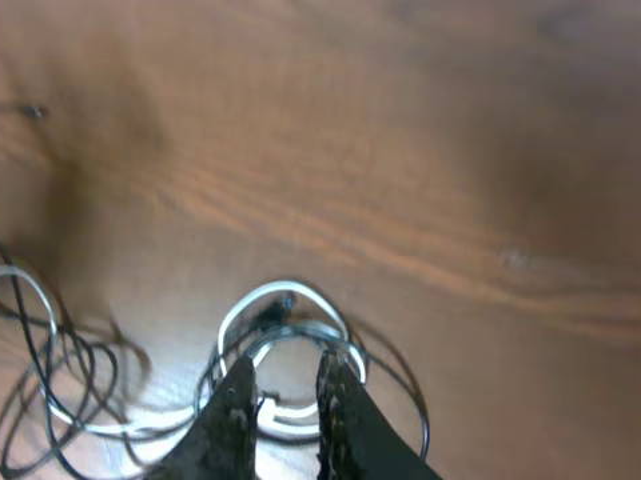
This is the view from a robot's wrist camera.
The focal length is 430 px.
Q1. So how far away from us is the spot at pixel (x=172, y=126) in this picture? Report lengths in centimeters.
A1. 40.9 cm.

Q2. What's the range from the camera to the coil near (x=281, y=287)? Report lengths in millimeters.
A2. 381 mm.

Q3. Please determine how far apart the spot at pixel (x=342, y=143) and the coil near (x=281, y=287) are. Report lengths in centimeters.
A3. 14.3 cm.

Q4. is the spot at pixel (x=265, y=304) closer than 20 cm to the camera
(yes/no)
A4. No.

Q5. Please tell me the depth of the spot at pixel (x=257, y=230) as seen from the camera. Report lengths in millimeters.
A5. 390 mm.

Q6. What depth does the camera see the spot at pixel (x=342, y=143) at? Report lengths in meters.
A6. 0.401 m.

